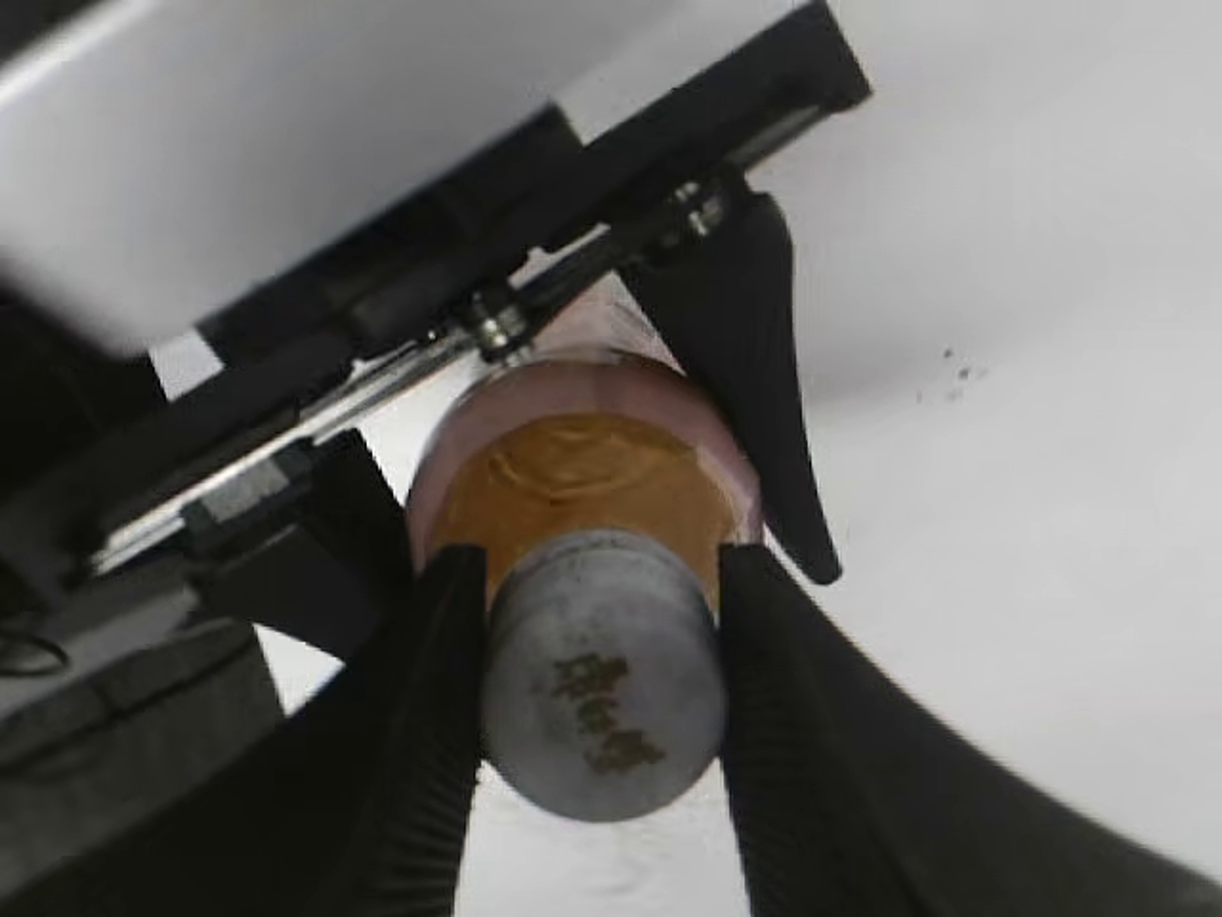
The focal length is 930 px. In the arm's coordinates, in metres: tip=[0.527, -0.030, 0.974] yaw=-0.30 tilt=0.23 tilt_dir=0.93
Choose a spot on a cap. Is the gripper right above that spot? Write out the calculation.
Cap: at (596, 705)
Where the gripper would land: (606, 619)
Error right in the image ≈ -0.003 m
Error up in the image ≈ 0.001 m
Image right, in the arm's axes = (cos(yaw), sin(yaw)) = (cos(-0.30), sin(-0.30)) = (0.955, -0.296)
Image up, in the arm's axes = (-sin(yaw), cos(yaw)) = (0.296, 0.955)
Move = error right · image right + error up · image up = -0.003 · (0.955, -0.296) + 0.001 · (0.296, 0.955) = (-0.003, 0.002) m
Goal = tip + move = (0.527, -0.030) + (-0.003, 0.002) = (0.524, -0.028) m
Length of the move = √((-0.003)² + 0.002²) = 0.004 m
Lined up (within 0.02 m)? 0.004 < 0.02, so yes
